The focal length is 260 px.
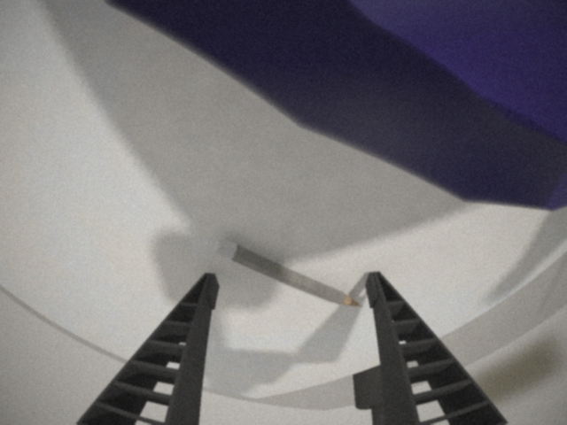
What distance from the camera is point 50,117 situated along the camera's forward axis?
71 millimetres

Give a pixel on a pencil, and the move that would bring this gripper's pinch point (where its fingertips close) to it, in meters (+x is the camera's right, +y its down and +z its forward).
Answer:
[281,273], offset (-0.005, -0.006, -0.009)

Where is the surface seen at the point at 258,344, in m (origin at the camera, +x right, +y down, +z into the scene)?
(-0.019, 0.099, 0.180)

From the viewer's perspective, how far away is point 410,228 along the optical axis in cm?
10.2

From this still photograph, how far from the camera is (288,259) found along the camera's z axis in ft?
0.379

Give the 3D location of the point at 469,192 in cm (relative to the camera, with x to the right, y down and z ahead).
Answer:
(1.3, -0.1, 1.6)

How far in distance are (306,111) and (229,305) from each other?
146 mm

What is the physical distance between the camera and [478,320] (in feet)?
6.093

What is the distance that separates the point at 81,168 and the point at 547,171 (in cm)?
12.9

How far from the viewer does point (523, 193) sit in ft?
0.050

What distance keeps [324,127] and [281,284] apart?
0.121 metres

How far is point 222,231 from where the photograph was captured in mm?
106

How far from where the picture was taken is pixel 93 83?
0.214 ft

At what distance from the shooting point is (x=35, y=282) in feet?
0.525
